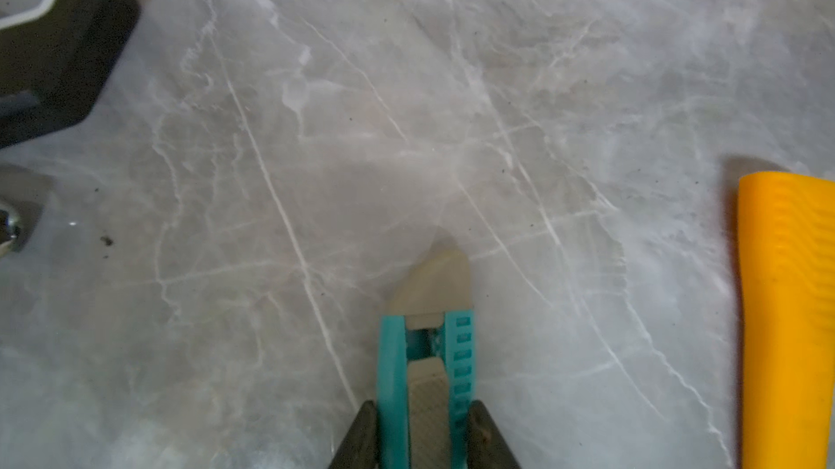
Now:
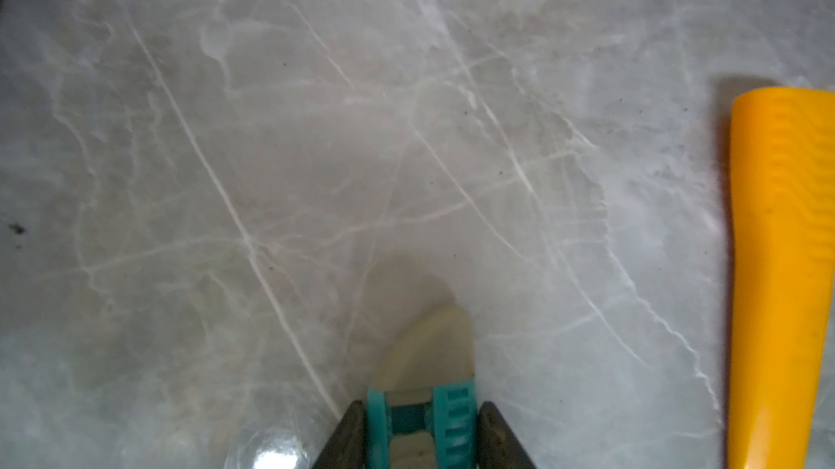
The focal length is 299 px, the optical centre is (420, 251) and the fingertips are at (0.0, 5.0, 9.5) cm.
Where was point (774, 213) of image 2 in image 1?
[779, 282]
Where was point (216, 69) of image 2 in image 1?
[293, 118]
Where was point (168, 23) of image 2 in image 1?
[257, 78]
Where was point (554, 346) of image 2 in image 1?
[575, 389]
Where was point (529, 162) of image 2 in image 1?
[557, 218]
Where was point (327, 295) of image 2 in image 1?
[370, 323]
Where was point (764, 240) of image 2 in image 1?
[772, 306]
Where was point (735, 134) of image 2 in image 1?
[741, 208]
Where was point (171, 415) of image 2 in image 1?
[217, 425]
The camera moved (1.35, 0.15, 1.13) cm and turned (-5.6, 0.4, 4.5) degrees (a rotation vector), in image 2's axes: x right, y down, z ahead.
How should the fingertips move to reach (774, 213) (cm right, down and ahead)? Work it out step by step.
In image 1: (779, 282)
Lens distortion: small, but non-square pixels can throw off triangulation
Estimated depth ~ 10.0 cm
Right of the camera = (x - centre x) * depth / focal length = (774 - 420) * 10.0 / 299 = 11.8 cm
Down from the camera = (y - centre y) * depth / focal length = (213 - 251) * 10.0 / 299 = -1.3 cm
From the fingertips = (right, down, depth) - fingertips = (11.8, -1.3, 10.0) - (0.0, 5.0, 9.5) = (11.8, -6.3, 0.5) cm
Would the fingertips close on that exact spot? no
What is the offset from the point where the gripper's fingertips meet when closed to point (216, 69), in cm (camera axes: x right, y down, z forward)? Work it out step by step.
In image 1: (293, 118)
Lens distortion: small
With the camera's turn undone = (293, 118) rotated by (5.6, -0.4, -4.5) degrees = (272, 92)
Shift in x = 272 - 216 = 56 px
Pixels from centre = 272 - 420 = -148 px
Depth = (focal length * move right - pixels from centre * move ahead) / shift = (299 * 1.35 - (-148) * 1.13) / 56 = (403.65 - (-167.24)) / 56 = 570.89 / 56 = 10.2 cm
Right of the camera ~ -7.0 cm
Down from the camera ~ -5.8 cm
From the fingertips = (right, down, depth) - fingertips = (-7.0, -5.8, 10.2) - (0.0, 5.0, 9.5) = (-7.0, -10.8, 0.7) cm
Would the fingertips close on that exact spot? no
